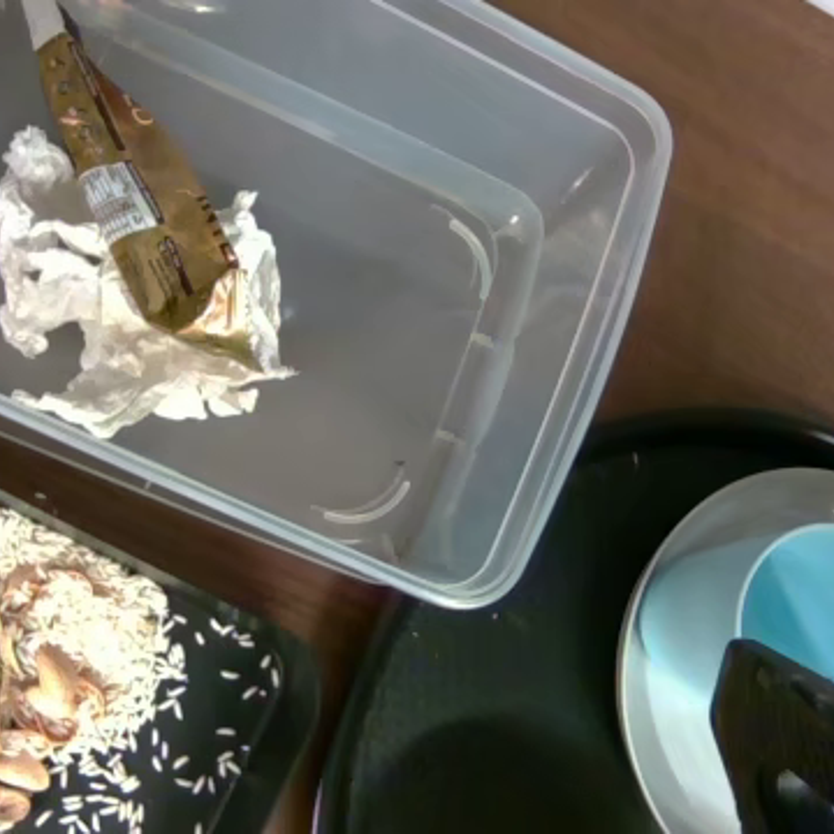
the white tissue range from camera (cm) ... 26
lateral gap to the white tissue (cm; use signs: + is right) ... -7
